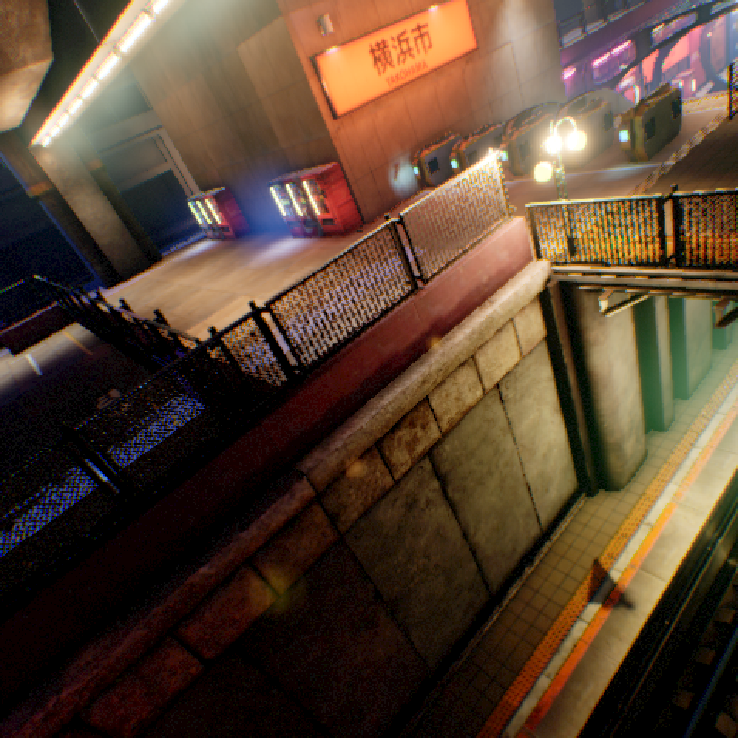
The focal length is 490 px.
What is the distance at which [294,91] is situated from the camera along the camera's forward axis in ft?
50.4

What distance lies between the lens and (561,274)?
916cm

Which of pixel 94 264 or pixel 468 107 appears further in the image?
pixel 94 264

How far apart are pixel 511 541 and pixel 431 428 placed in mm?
4183

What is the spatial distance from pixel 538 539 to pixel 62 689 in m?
9.42

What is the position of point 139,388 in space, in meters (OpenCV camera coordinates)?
(-2.52, 0.23, 5.66)

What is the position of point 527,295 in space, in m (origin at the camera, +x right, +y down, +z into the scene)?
(2.91, -1.32, 8.93)

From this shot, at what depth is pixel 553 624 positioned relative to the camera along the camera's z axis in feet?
31.9

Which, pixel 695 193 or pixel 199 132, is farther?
pixel 199 132

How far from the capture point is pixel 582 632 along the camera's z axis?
9397mm

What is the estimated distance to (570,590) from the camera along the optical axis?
401 inches

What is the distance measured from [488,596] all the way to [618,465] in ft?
14.4

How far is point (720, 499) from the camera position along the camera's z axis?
35.2ft

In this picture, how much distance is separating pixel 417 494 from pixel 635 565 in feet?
18.2

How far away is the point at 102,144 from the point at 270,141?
2133 cm

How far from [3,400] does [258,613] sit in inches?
526

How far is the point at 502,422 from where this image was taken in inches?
376

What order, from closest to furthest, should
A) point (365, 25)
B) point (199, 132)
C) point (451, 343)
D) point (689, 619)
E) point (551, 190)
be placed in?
point (451, 343), point (689, 619), point (551, 190), point (365, 25), point (199, 132)

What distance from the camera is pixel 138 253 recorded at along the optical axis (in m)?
25.1

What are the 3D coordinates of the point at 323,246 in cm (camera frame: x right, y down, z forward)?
(-142, -395, 1652)

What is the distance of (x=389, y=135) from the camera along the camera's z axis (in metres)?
16.5

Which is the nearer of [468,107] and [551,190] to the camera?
[551,190]

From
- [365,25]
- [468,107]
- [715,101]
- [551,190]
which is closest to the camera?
[551,190]
